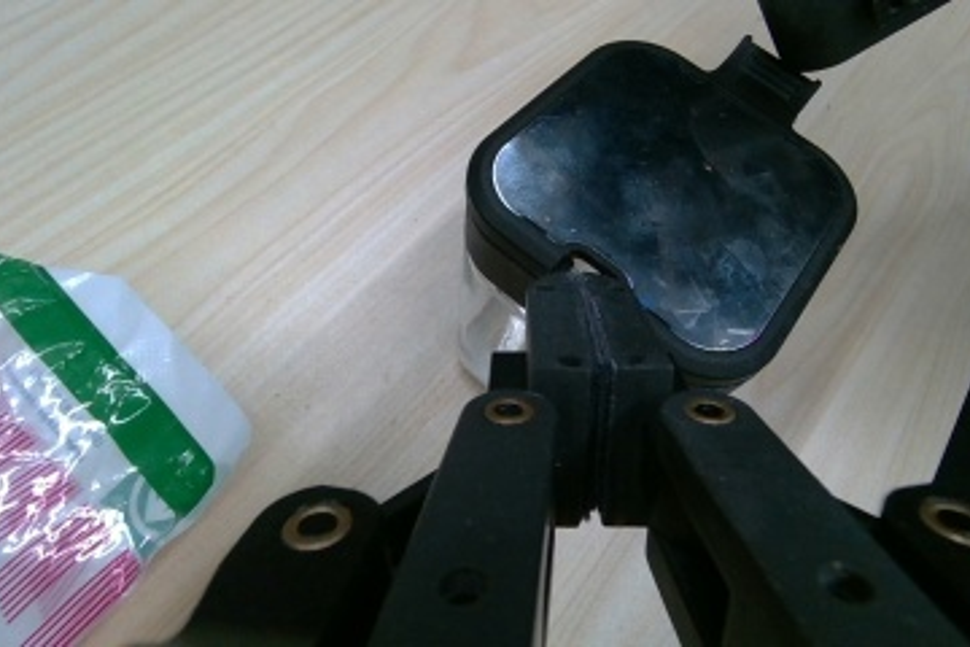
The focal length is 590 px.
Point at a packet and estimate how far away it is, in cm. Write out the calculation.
Position in the image: (106, 427)
Edge pixels: (106, 279), (106, 607)
Span in pixels = 607 - 279 = 328 px
True span ≈ 7.1 cm
Distance from the camera = focal length · true span / span in pixels = 590 · 7.1 / 328 = 12.8 cm
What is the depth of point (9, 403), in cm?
12.1
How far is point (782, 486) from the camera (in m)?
0.062
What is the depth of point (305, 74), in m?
0.238
